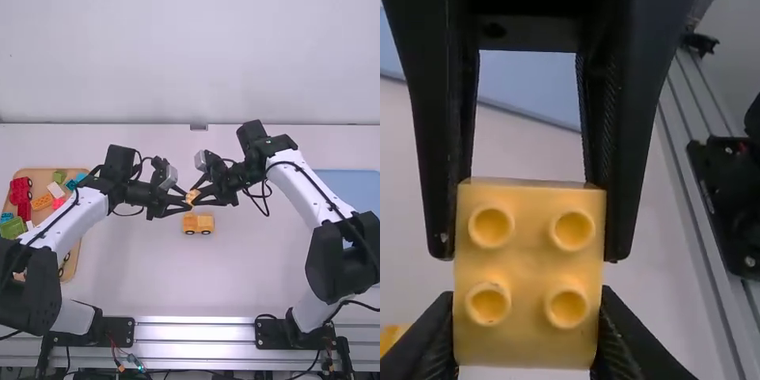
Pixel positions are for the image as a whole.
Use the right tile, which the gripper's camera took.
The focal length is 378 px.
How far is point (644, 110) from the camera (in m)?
0.075
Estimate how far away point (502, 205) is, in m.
0.077
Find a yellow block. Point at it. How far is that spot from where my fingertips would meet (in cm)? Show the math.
Where the fingertips would meet: at (526, 309), depth: about 9.5 cm
Yellow block: at (528, 270), depth: about 7.7 cm
Ahead = object depth - fingertip depth = 7.7 - 9.5 = -1.8 cm
Right of the fingertips: about 0.0 cm
Down from the fingertips: about -1.4 cm
Straight-line distance = sqrt(ahead^2 + right^2 + down^2) = sqrt((-1.8)^2 + 0.0^2 + (-1.4)^2) = 2.3 cm
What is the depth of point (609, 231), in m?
0.079
